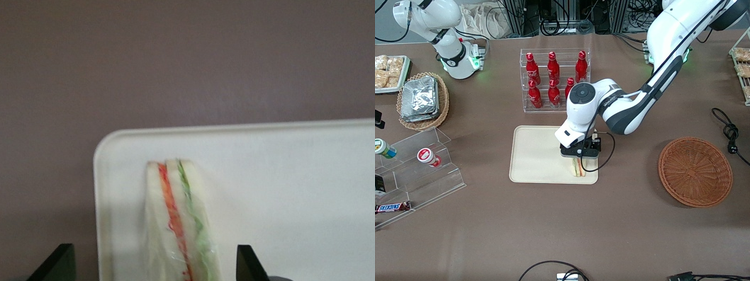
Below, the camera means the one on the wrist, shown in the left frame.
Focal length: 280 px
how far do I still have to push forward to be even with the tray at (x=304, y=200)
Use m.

About 0.123 m

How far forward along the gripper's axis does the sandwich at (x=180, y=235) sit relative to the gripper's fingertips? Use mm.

About 98 mm

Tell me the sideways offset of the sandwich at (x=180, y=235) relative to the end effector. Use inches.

0.6 in right

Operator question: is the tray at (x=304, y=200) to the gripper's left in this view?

No

